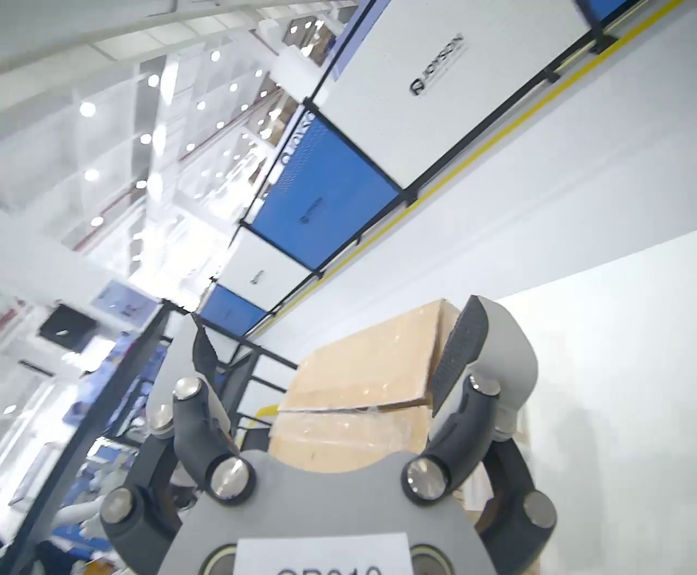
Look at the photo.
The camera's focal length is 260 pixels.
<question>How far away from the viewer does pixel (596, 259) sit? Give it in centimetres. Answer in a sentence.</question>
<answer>From where the picture was taken, pixel (596, 259) is about 84.4cm away.</answer>
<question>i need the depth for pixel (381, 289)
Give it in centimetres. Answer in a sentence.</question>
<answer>Pixel (381, 289) sits 195.9cm from the camera.</answer>
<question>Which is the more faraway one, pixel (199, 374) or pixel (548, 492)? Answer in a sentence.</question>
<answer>In terms of distance to the camera, between pixel (199, 374) and pixel (548, 492) the larger belongs to pixel (548, 492).</answer>
